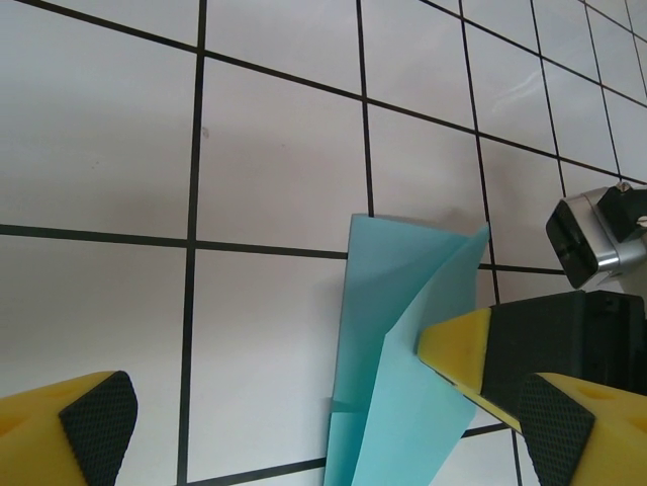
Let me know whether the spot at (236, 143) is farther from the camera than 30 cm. Nope
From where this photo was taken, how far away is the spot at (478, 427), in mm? Approximately 237 mm
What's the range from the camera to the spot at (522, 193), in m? Approximately 0.306 m
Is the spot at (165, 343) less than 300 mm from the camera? Yep
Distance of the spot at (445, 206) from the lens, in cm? Approximately 26.3 cm
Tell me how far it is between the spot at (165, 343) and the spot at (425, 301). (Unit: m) Approximately 0.128 m
